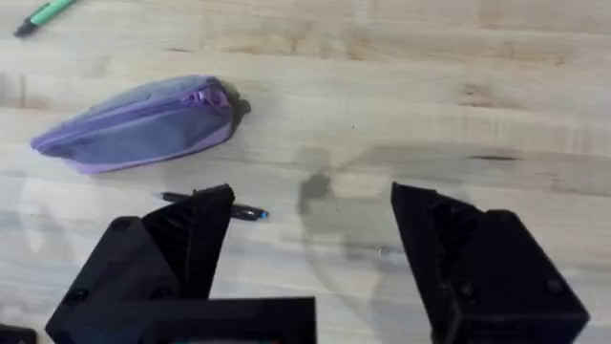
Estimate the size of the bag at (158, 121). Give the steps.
Physical span ~ 20.7 cm
Edge pixels: (39, 151), (232, 103)
Span in the image = sqrt((232 - 39)**2 + (151 - 103)**2) = 199 px
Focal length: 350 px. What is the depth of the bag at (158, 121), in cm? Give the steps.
Distance = focal length * physical span / span in the image = 350 * 20.7 / 199 = 36.4 cm
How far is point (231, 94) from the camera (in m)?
0.438
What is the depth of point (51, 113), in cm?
46.2
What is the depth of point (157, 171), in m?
0.447
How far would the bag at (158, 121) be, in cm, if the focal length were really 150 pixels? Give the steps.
Distance = focal length * physical span / span in the image = 150 * 20.7 / 199 = 15.6 cm
